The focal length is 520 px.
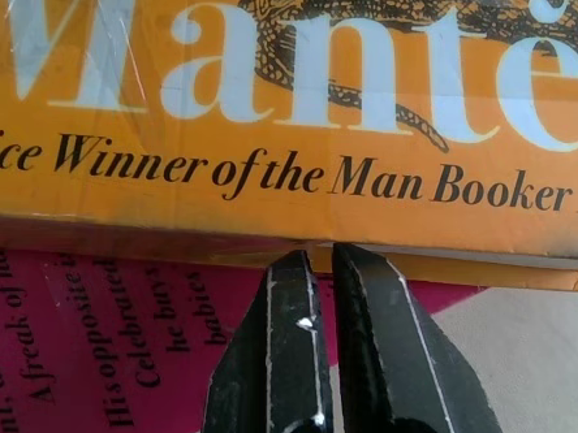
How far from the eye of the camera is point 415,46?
0.105 m

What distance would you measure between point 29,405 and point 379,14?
0.361ft

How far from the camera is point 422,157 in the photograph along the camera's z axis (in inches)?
3.90

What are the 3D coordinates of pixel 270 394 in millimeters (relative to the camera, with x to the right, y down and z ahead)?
(-2, 21, 61)

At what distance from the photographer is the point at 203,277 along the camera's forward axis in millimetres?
117

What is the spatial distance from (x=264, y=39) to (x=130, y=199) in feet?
0.137

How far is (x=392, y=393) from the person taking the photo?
0.061 metres

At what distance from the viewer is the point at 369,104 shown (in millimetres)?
101

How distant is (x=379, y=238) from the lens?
0.314 ft

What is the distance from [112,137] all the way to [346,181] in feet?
0.148

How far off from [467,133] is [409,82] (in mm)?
15

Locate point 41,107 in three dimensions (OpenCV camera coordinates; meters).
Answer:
(-0.047, -0.021, 0.095)

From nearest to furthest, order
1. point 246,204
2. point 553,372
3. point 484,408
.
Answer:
point 484,408
point 246,204
point 553,372

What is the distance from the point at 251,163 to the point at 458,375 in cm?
5.1

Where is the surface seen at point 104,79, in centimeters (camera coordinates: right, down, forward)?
(-3.6, -2.7, 9.7)

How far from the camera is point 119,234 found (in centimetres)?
9.7

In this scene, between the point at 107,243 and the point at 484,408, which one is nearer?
the point at 484,408

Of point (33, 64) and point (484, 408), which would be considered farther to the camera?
point (33, 64)

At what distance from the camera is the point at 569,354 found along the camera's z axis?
0.436 feet

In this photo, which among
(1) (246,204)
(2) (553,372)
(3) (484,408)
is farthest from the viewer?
(2) (553,372)

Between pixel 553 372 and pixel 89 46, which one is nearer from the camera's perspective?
pixel 89 46

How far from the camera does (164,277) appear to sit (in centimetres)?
11.6
